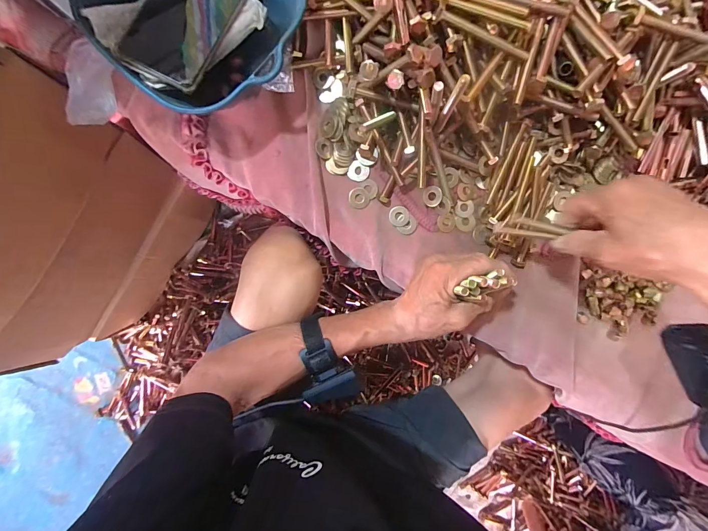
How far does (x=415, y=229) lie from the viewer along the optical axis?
424 millimetres

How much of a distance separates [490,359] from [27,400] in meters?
1.029

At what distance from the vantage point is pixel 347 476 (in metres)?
0.342

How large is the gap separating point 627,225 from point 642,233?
1.4 cm

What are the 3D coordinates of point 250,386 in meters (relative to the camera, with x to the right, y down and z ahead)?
(-0.112, 0.131, 0.365)

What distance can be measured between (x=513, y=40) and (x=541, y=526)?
1.081 m

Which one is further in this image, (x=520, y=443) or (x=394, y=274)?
(x=520, y=443)

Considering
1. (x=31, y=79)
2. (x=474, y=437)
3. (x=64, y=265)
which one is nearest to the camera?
(x=31, y=79)

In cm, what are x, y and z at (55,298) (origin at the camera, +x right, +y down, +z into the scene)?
(-43.2, 4.8, 49.0)

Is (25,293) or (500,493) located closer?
(25,293)

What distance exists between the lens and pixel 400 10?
0.319m

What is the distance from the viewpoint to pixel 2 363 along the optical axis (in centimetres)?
47.5

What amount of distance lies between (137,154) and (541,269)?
0.614 m

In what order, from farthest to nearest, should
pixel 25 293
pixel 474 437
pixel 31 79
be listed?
pixel 474 437, pixel 25 293, pixel 31 79

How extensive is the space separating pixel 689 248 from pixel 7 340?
0.735 metres

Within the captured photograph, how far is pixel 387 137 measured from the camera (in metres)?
0.409

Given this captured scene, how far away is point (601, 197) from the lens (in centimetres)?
28.9

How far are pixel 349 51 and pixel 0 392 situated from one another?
102.4 centimetres

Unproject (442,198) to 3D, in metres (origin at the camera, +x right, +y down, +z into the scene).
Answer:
(0.107, -0.081, 0.409)

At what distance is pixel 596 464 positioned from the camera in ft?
2.097

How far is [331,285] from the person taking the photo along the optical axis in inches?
31.54

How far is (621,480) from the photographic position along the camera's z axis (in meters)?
0.592

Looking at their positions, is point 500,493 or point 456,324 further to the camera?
point 500,493
